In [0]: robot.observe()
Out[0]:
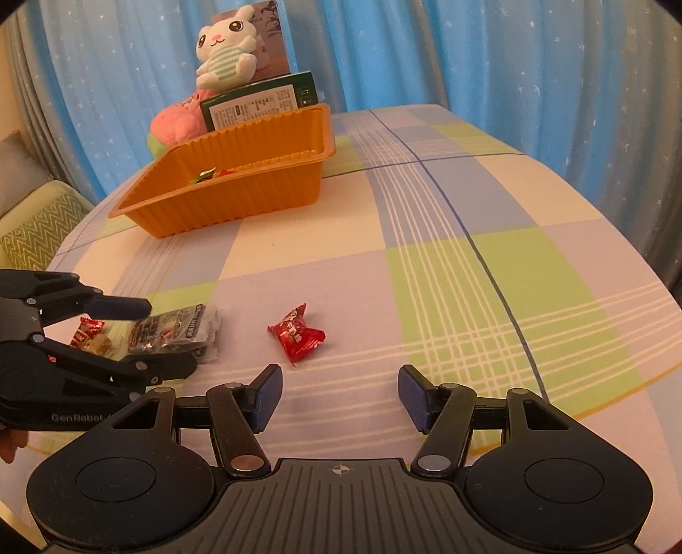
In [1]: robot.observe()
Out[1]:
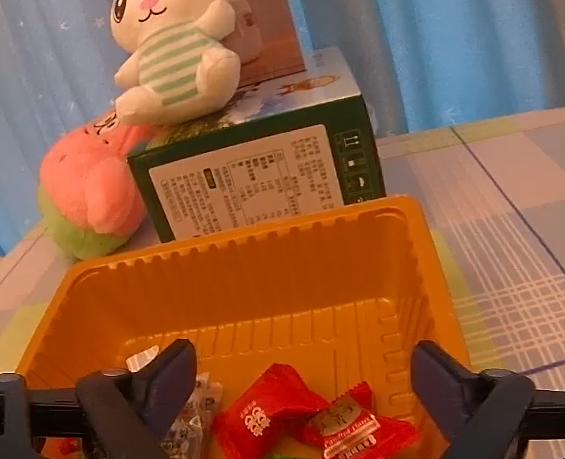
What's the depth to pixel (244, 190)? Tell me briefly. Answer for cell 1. About 15.9 inches from the camera.
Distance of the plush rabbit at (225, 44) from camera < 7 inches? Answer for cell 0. Nope.
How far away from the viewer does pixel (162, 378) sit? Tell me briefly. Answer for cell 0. About 6.7 inches.
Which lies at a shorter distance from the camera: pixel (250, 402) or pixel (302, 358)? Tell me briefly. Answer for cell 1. Pixel (250, 402) is in front.
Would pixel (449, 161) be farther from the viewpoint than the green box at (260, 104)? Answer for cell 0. Nope.
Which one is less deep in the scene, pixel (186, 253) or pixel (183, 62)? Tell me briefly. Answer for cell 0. Pixel (186, 253) is nearer.
